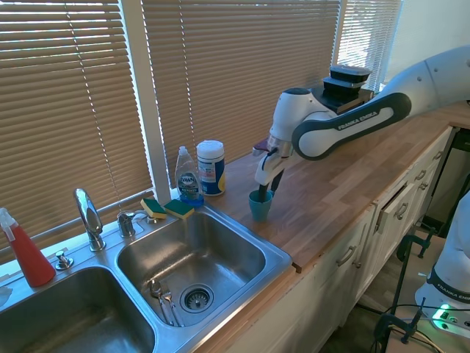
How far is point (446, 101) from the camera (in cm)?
61.3
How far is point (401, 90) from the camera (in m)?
0.620
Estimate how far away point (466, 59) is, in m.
0.568
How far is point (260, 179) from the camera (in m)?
0.829
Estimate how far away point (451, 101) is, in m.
0.620
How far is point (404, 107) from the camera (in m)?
0.616
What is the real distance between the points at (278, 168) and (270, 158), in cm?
7.3
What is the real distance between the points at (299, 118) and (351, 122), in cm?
15.5
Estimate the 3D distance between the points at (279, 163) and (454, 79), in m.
0.445
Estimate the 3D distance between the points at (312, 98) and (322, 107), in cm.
3.4
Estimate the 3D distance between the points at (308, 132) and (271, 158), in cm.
15.8
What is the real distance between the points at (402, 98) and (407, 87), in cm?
2.7
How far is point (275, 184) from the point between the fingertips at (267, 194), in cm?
4.4
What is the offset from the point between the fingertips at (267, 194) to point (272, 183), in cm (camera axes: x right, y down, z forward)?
1.9, -3.5, 2.0
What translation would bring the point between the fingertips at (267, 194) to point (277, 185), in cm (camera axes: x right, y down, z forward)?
3.3, -2.8, 1.4
